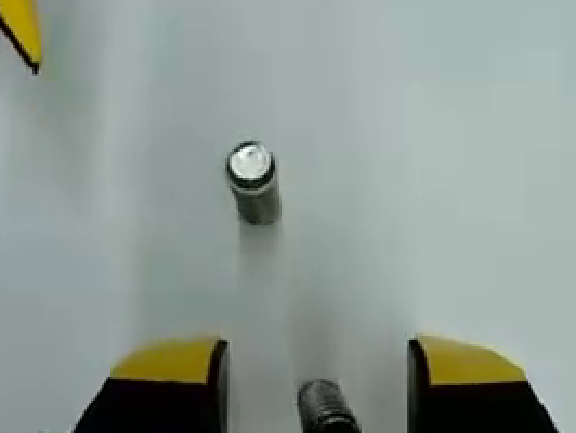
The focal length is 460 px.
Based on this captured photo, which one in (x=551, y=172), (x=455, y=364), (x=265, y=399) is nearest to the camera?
(x=455, y=364)

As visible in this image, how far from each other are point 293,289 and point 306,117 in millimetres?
72

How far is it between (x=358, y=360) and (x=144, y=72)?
0.154 meters

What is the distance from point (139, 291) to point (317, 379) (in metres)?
0.076

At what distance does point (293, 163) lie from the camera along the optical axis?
7.37 inches

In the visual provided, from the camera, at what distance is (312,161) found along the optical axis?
188 millimetres

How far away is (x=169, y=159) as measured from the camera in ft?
0.612

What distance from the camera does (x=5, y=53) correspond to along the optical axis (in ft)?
0.649

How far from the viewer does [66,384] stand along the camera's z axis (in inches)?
6.48

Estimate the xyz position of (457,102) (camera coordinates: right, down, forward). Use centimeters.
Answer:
(7.8, -5.0, 19.5)

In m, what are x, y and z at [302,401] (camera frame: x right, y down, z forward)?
(0.005, 0.067, 0.157)

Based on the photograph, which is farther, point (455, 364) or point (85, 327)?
point (85, 327)

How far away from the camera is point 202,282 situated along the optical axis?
0.176 metres

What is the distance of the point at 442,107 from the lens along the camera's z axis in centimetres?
19.5

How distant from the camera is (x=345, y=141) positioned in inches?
7.48

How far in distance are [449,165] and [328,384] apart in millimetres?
103

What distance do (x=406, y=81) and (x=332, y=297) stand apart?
102mm

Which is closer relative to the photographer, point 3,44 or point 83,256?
point 83,256

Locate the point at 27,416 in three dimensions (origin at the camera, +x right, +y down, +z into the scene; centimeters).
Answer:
(-11.0, 9.0, 16.0)

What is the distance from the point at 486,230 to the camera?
7.17 inches

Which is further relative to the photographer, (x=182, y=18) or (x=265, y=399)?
(x=182, y=18)

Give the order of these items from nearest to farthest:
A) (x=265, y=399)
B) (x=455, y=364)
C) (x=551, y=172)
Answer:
(x=455, y=364)
(x=265, y=399)
(x=551, y=172)

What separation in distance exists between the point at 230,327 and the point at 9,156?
0.420 ft
